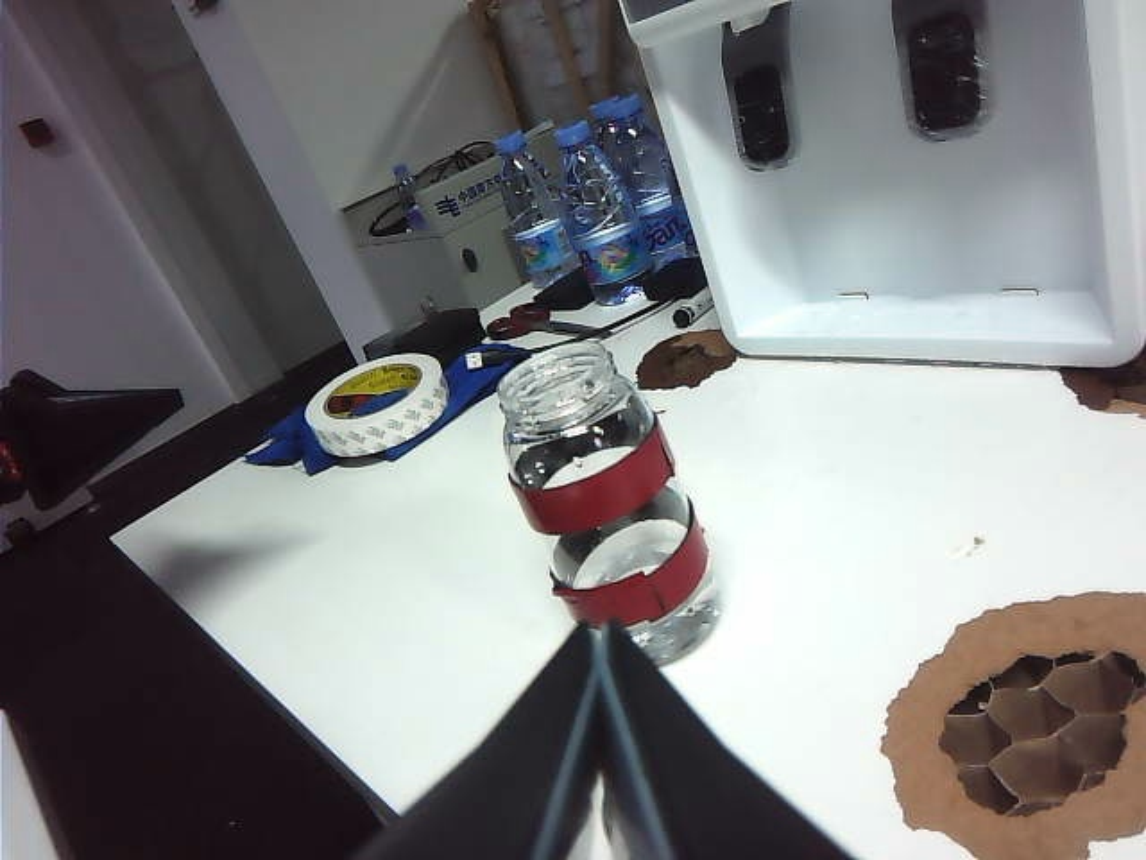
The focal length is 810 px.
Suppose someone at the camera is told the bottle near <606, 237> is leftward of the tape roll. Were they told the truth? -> no
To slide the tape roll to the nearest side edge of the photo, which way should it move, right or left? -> left
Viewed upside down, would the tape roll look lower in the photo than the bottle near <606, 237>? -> no
